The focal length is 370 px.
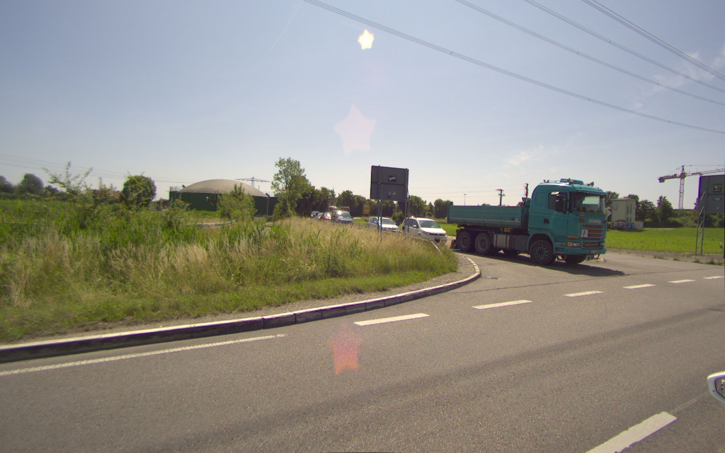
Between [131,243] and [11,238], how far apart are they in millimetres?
1936

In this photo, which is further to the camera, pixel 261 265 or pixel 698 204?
pixel 698 204

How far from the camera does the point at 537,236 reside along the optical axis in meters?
16.4

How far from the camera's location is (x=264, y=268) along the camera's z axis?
814 centimetres

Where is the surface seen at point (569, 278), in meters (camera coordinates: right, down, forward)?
(6.35, 1.46, 11.55)

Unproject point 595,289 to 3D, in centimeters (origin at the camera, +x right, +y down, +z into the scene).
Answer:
(587, 148, 947)

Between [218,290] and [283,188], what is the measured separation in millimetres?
62146

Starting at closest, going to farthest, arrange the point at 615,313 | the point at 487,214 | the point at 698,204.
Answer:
the point at 615,313, the point at 487,214, the point at 698,204

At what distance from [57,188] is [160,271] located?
945 cm

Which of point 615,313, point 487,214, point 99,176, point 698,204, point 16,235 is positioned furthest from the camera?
point 698,204

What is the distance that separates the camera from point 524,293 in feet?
28.6

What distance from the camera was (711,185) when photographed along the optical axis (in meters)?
25.8

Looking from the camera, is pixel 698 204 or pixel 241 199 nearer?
pixel 698 204

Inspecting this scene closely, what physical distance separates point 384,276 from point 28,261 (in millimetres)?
6990

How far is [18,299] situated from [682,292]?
14.1m

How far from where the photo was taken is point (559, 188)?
49.4ft

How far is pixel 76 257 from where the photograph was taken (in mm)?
7616

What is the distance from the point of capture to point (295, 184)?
67.6 meters

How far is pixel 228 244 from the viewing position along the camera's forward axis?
1001 centimetres

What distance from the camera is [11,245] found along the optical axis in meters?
7.06

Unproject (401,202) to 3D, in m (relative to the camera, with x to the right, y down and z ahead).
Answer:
(1.84, -1.34, 19.06)

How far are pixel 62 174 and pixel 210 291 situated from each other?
40.7 feet

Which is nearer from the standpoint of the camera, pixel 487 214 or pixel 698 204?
pixel 487 214
